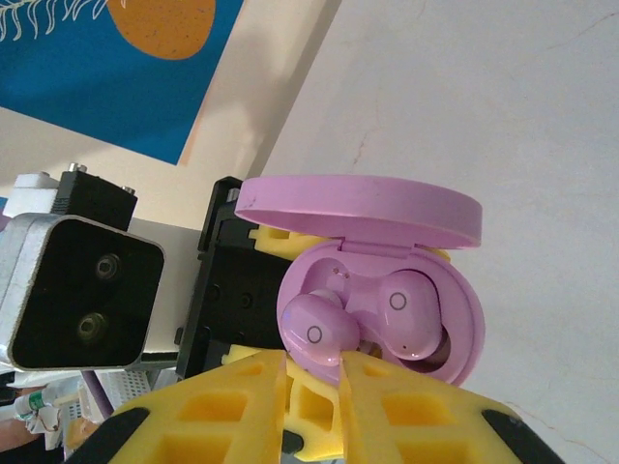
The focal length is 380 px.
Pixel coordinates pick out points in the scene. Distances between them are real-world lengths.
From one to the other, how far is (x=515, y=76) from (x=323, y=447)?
1.366 feet

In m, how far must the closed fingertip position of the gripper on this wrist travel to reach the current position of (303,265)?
0.030

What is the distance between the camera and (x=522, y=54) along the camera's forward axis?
38.6cm

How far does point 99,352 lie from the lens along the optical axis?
11.0 cm

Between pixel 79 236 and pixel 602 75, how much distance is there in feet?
1.374

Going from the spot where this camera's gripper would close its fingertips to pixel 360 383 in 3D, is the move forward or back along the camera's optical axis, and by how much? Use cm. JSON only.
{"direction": "back", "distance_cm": 2.1}

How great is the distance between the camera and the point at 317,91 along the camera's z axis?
61.8 cm

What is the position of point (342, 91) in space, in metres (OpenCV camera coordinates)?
(0.055, -0.211, 0.573)

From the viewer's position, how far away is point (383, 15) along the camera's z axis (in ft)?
1.785

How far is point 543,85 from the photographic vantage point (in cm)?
36.5

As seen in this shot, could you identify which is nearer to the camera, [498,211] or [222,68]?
[498,211]

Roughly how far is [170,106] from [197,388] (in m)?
0.611

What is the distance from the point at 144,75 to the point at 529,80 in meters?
0.509

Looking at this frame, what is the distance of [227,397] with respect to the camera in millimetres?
71

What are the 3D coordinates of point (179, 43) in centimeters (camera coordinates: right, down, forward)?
(-19.2, -28.4, 57.0)

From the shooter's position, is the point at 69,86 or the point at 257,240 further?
the point at 69,86

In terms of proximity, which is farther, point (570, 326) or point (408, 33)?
point (408, 33)

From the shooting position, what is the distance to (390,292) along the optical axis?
9.3 cm

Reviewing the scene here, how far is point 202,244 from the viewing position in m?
0.159

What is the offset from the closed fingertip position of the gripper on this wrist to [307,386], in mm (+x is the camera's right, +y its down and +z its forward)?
(-1, 9, 12)

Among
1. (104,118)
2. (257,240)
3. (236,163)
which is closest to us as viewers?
(257,240)

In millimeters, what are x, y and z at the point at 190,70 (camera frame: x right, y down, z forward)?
(-184, -254, 595)

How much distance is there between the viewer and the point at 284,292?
0.375 feet

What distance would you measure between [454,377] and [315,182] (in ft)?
0.196

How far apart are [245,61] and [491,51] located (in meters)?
0.392

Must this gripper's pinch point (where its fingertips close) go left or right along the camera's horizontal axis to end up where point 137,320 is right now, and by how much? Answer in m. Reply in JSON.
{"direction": "left", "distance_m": 0.056}

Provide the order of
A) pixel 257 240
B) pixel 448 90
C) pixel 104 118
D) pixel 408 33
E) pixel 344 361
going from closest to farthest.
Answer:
pixel 344 361, pixel 257 240, pixel 448 90, pixel 408 33, pixel 104 118
